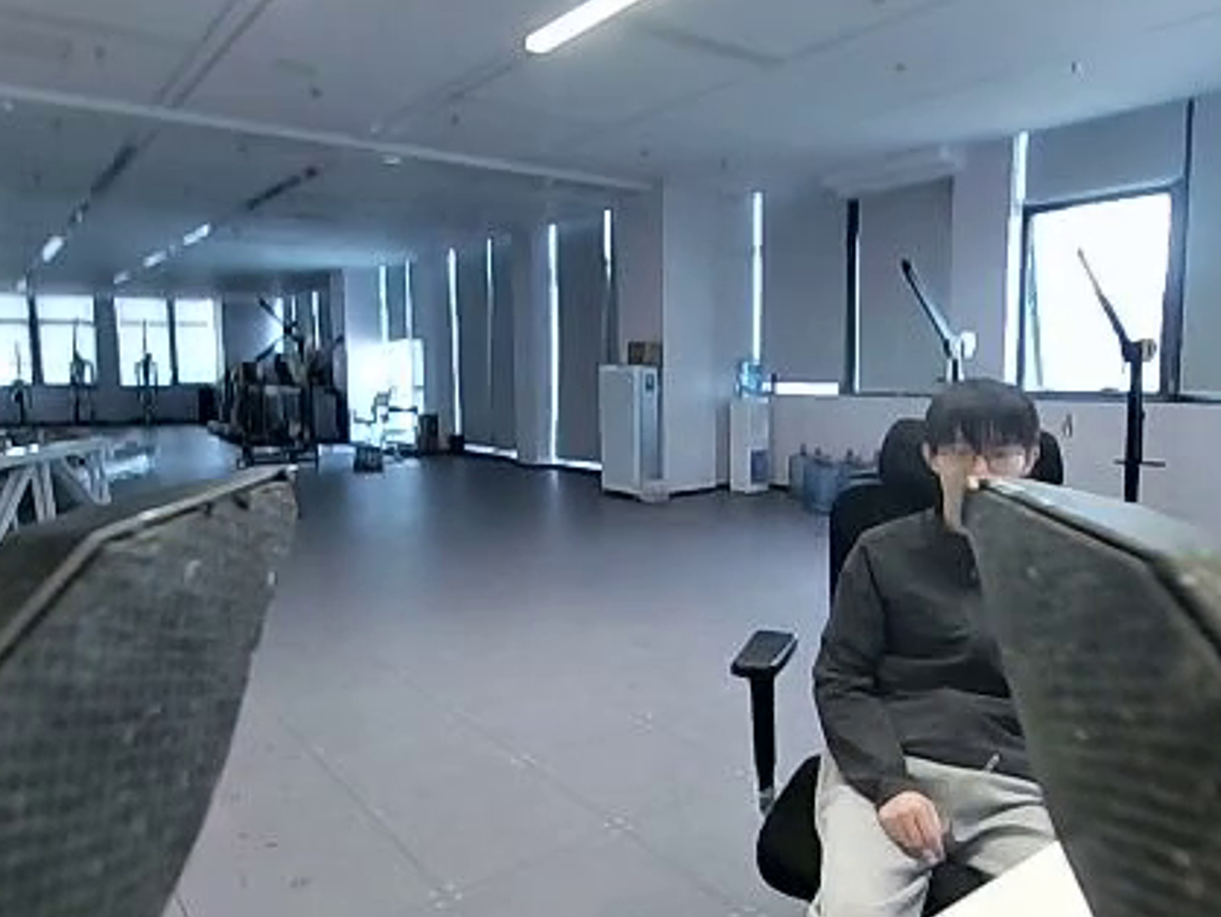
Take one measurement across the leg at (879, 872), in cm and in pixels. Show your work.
Physical span ≈ 14.2 cm
Endpoints: (822, 868), (927, 876)
Span in pixels = √((927 - 822)² + (876 - 868)²) = 105 px
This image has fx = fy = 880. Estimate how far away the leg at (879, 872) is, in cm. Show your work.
Depth = focal length × physical span / span in pixels = 880 × 14.2 / 105 = 119.0 cm
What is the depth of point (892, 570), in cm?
142.1
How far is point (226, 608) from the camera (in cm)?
8.4
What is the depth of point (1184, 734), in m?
0.062
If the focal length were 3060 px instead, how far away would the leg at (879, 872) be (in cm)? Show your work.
Depth = focal length × physical span / span in pixels = 3060 × 14.2 / 105 = 413.8 cm
